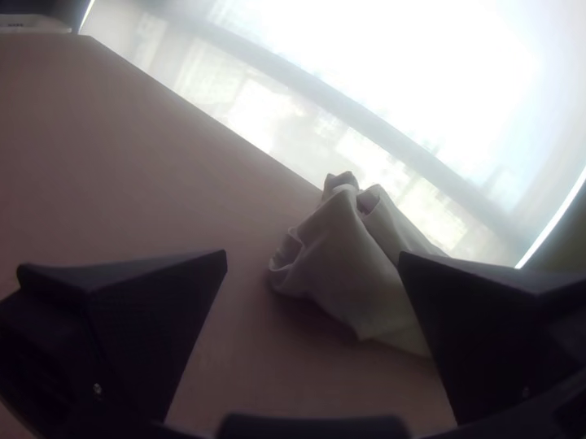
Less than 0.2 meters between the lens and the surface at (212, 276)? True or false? true
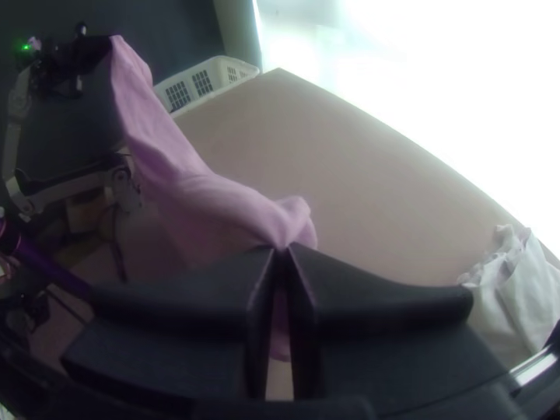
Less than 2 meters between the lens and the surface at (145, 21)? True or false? true
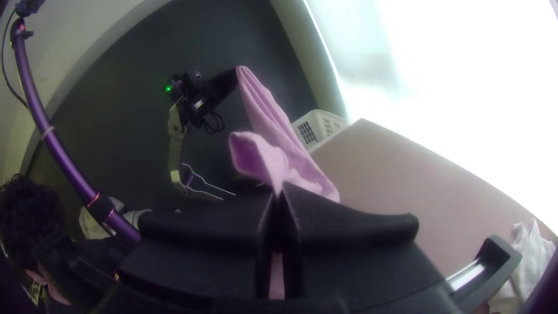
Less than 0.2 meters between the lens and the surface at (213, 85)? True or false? false
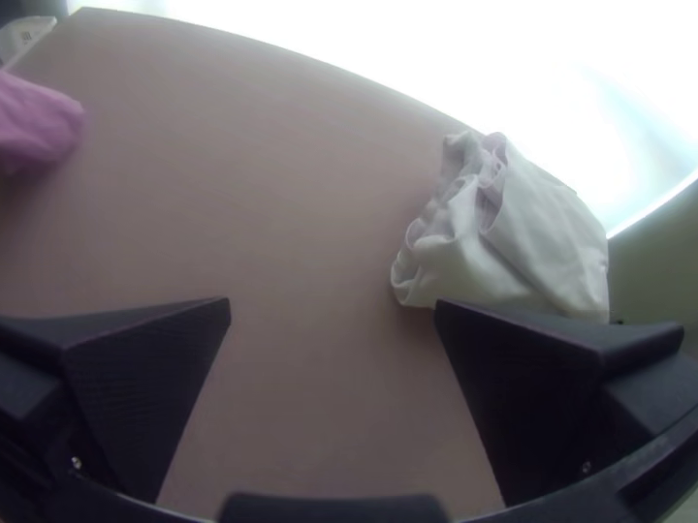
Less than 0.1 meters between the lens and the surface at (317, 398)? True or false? false
